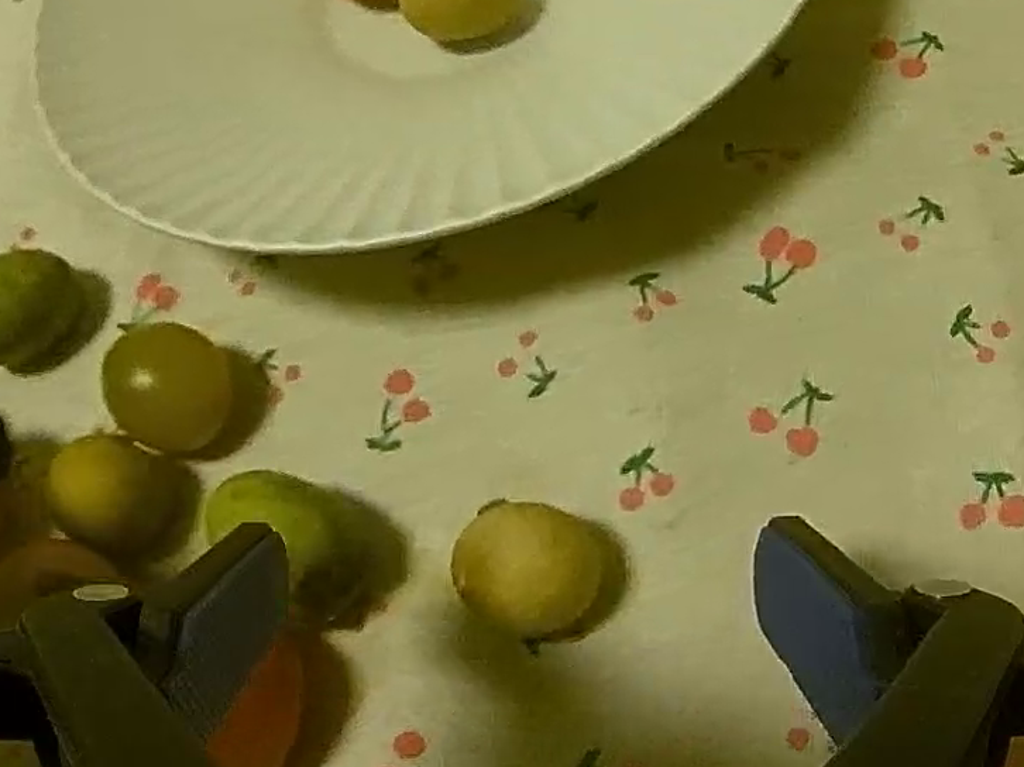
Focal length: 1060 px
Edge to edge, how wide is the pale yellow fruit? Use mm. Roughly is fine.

The pale yellow fruit: about 27 millimeters.

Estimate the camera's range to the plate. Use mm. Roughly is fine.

Maybe 238 millimeters.

